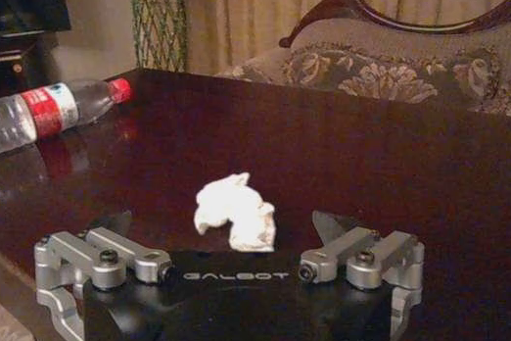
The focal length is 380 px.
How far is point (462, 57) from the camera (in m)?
1.26
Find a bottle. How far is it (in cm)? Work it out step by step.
Position in the image: (7, 122)
Edge pixels: (42, 87), (56, 133)
Apparent span = √((56 − 42)² + (133 − 87)²) = 48 px
Real span ≈ 5.9 cm
Distance from the camera = focal length × real span / apparent span = 380 × 5.9 / 48 = 46.7 cm
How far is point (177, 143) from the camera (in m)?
0.45
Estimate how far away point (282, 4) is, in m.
2.32
